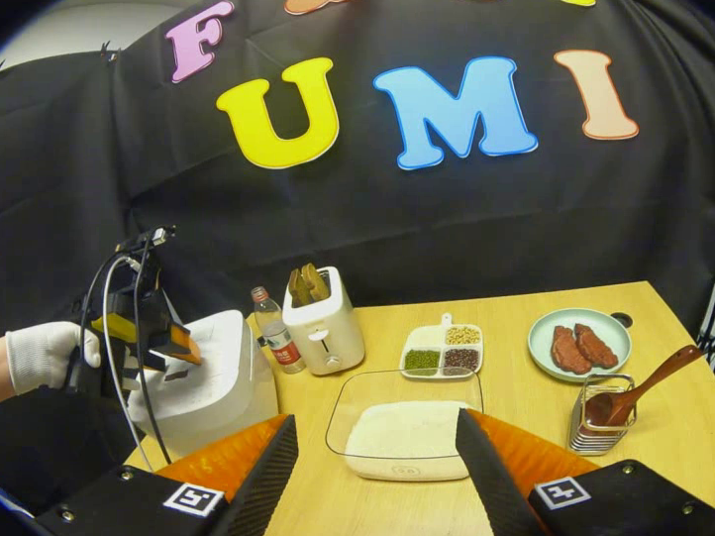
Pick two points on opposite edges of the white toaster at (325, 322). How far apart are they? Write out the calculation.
Real span ≈ 12.2 cm
Edges: (291, 336), (353, 311)
Apparent span = sqrt((353 - 291)^2 + (336 - 311)^2) = 67 px
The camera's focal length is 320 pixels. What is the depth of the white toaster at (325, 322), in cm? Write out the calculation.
Depth = focal length * real span / apparent span = 320 * 12.2 / 67 = 58.3 cm
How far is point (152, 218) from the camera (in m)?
0.85
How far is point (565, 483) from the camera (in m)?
0.06
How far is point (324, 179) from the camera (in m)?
0.75
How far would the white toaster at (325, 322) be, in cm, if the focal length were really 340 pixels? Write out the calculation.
Depth = focal length * real span / apparent span = 340 * 12.2 / 67 = 61.9 cm
